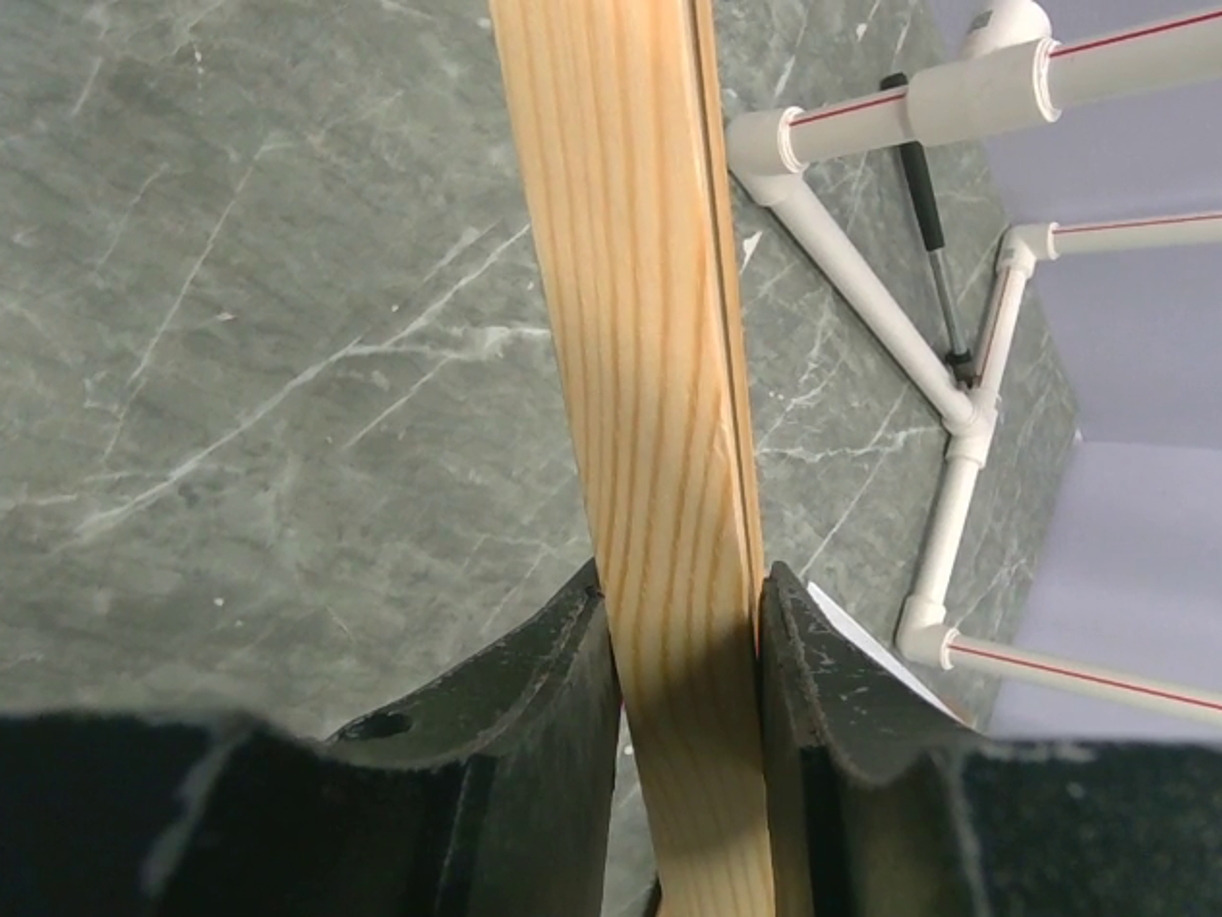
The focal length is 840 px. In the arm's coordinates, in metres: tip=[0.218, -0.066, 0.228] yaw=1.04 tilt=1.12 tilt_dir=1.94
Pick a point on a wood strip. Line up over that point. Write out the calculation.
Wood strip: at (604, 59)
Going straight down, the gripper lands at: (205, 473)
Gap right in the image ≈ -0.043 m (as if seen from straight overhead; perspective puts the point's pixel right of the landing spot)
Gap up in the image ≈ 0.069 m
Image right, in the arm's axes = (cos(yaw), sin(yaw)) = (cos(1.04), sin(1.04)) = (0.506, 0.862)
Image up, in the arm's axes = (-sin(yaw), cos(yaw)) = (-0.862, 0.506)
Move = gap right * image right + gap up * image up = -0.043 * (0.506, 0.862) + 0.069 * (-0.862, 0.506) = (-0.081, -0.002) m
New position = tip + move = (0.218, -0.066) + (-0.081, -0.002) = (0.137, -0.068) m
Length of the move = sqrt((-0.081)^2 + (-0.002)^2) = 0.081 m
Lined up to begin with (within 0.02 m)? 0.081 >= 0.02, so no
